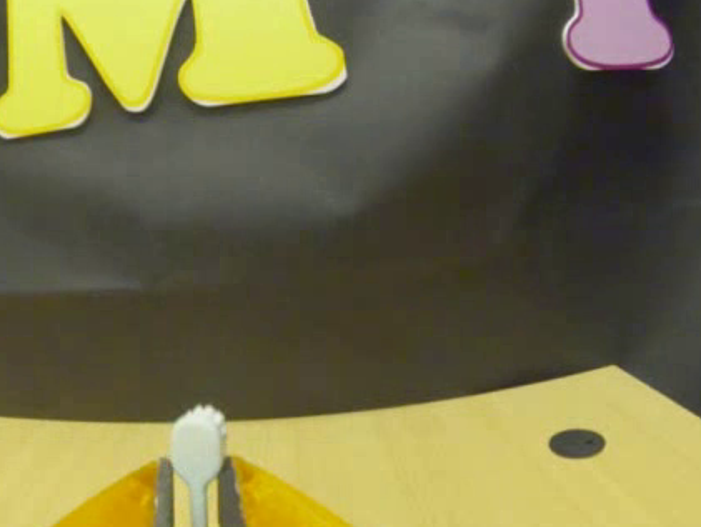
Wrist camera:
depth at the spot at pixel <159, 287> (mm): 459
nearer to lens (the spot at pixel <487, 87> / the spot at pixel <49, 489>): spot at pixel <49, 489>
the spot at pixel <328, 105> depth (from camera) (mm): 449
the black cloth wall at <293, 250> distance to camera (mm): 466
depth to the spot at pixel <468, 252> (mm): 486
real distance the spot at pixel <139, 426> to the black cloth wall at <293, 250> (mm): 258
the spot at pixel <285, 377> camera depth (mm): 501
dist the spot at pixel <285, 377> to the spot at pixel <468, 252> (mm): 215
